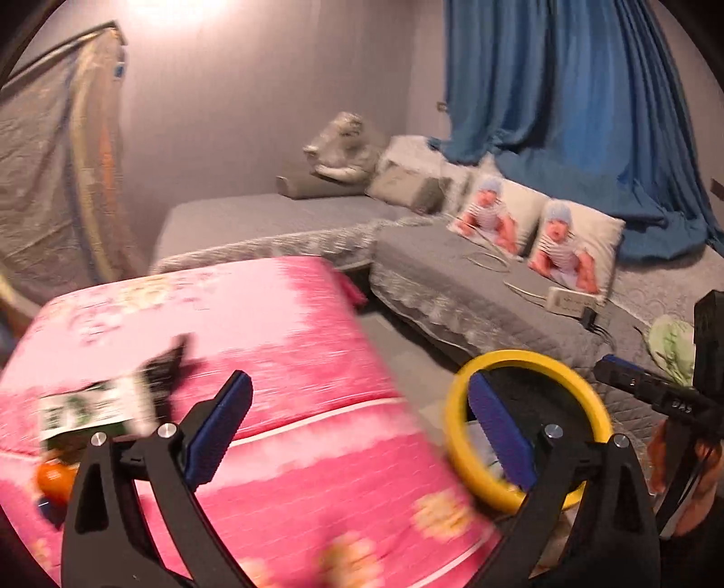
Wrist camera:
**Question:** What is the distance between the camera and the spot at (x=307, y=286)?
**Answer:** 455 mm or so.

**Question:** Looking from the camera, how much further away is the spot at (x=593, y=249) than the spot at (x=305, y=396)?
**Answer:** 561 mm more distance.

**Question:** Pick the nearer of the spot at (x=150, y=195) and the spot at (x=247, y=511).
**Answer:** The spot at (x=247, y=511) is in front.

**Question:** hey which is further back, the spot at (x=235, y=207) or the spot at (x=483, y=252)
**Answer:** It's the spot at (x=235, y=207).

